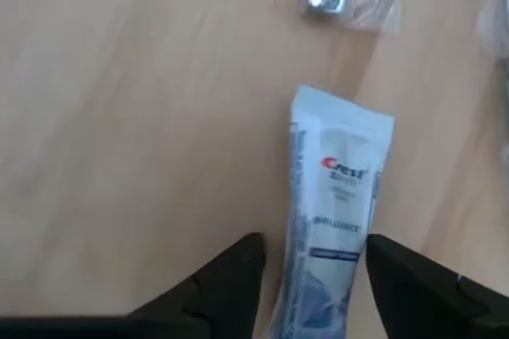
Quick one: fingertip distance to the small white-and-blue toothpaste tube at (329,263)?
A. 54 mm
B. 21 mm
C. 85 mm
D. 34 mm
B
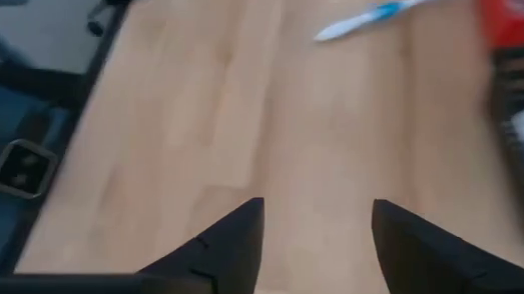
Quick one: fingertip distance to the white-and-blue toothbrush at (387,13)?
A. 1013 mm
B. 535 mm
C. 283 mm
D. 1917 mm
C
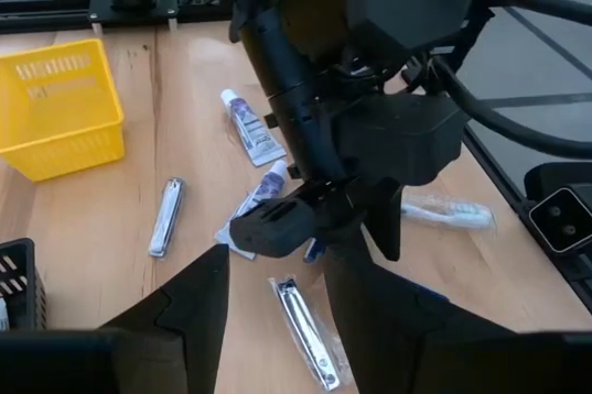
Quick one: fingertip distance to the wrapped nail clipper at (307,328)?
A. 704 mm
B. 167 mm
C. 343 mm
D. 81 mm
B
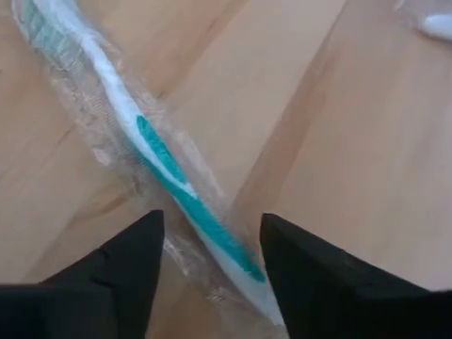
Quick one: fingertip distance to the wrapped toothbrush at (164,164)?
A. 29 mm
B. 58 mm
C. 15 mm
A
